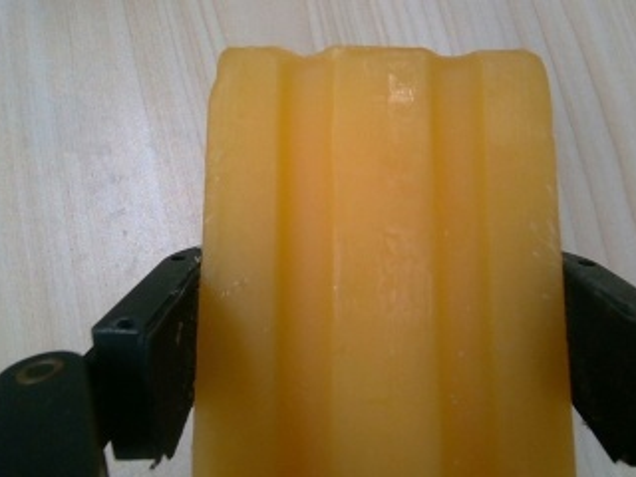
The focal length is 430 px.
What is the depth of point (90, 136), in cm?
18.0
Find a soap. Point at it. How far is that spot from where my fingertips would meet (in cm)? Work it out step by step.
Where the fingertips would meet: at (365, 263), depth ≈ 11.2 cm
Soap: at (382, 368), depth ≈ 7.1 cm
Forward = object depth - fingertip depth = 7.1 - 11.2 = -4.1 cm
Right of the fingertips ≈ 0.0 cm
Down from the fingertips ≈ 1.5 cm
Total distance = √(forward² + right² + down²) = √((-4.1)² + 0.0² + 1.5²) = 4.4 cm
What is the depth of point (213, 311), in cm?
7.8
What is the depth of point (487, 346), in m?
0.072
